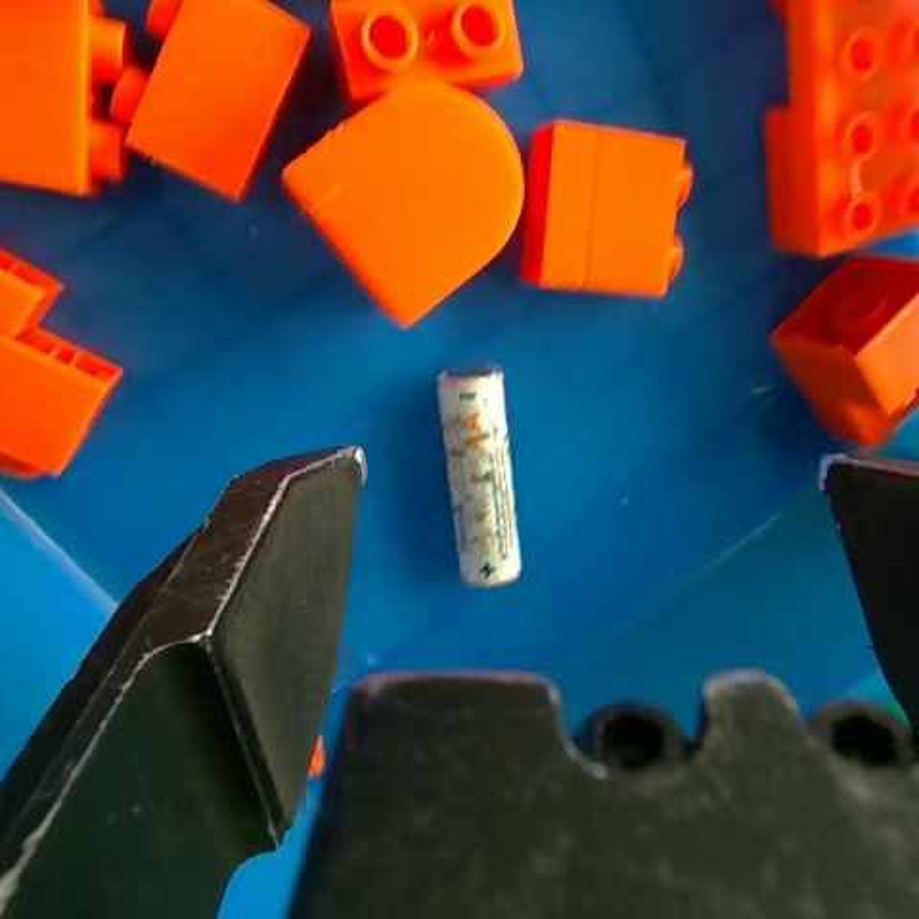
How long is the battery, measured along its longest visible side, in centimeters?
around 4.7 centimetres
How wide does the battery measure, in centimeters?
The battery: about 1.3 centimetres.
For this image, determine the depth of the battery. Report lengths in centimeters.
The depth is 15.1 centimetres.
